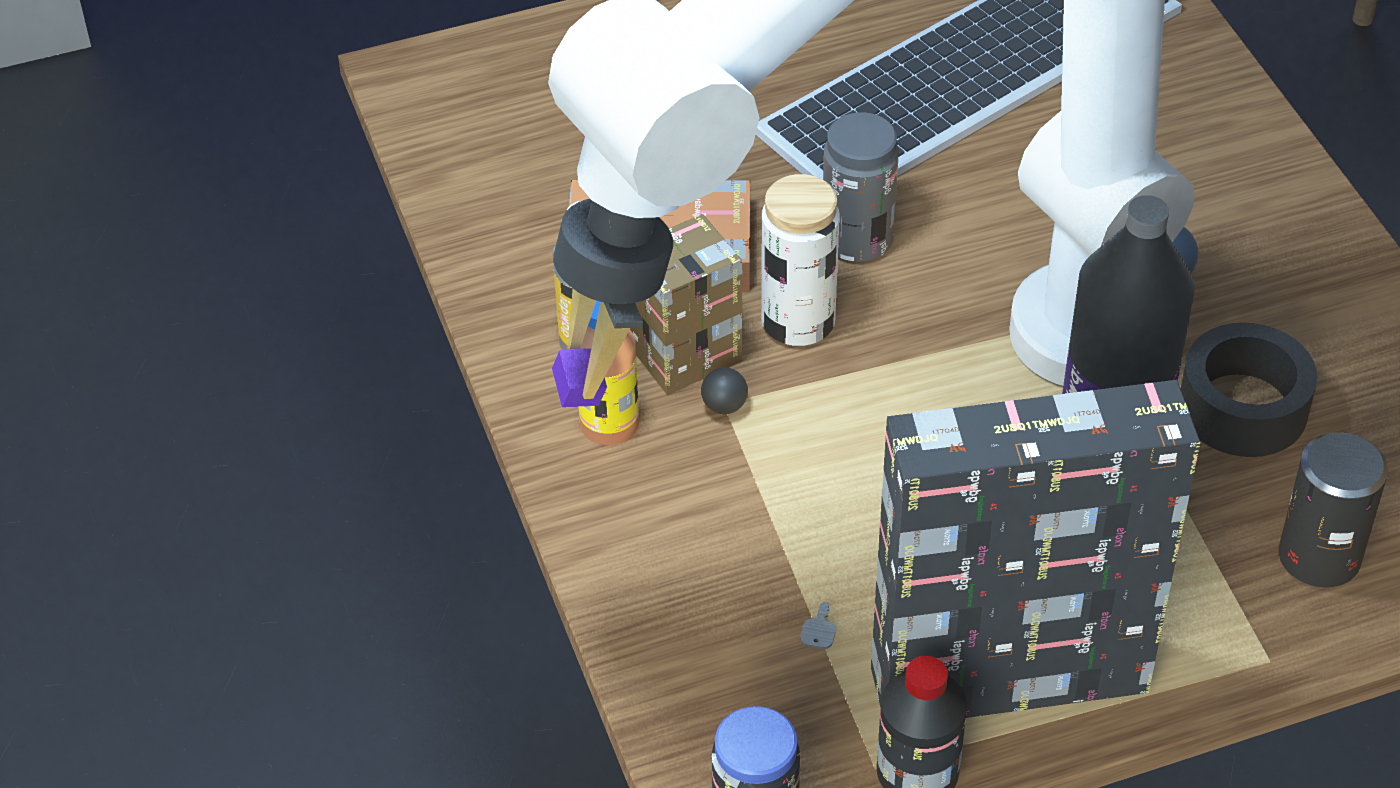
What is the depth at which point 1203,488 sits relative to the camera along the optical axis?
2.13 meters

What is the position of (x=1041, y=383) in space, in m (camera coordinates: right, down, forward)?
(0.292, -0.009, 2.206)

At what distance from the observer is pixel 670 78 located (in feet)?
5.43

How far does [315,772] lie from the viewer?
2.87 metres

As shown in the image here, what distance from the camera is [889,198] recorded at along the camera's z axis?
225.6 cm

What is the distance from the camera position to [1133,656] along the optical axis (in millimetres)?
1951

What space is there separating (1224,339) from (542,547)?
23.65 inches

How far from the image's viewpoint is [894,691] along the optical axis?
187.6 cm

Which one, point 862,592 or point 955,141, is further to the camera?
point 955,141

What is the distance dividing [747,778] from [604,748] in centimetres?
109.5

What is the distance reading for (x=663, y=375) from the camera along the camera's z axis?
219.1 cm

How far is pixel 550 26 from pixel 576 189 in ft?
0.90

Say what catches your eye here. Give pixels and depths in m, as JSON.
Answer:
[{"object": "key", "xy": [818, 630], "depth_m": 2.032}, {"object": "bottle", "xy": [921, 727], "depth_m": 1.861}]

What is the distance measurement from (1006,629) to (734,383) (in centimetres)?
37.5

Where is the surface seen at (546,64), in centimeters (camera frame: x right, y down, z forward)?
(-14.8, -31.8, 248.8)

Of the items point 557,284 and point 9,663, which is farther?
point 9,663

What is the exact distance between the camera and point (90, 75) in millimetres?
3642

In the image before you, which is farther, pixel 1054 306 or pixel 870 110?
pixel 870 110
